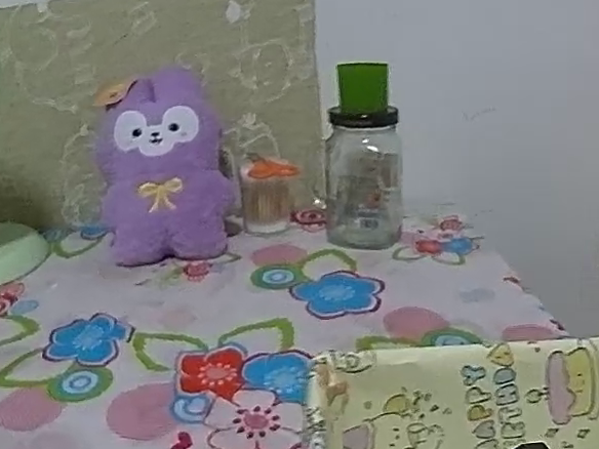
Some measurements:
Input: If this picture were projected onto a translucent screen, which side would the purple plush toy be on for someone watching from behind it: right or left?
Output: right
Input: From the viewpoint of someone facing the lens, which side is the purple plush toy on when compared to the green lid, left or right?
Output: right
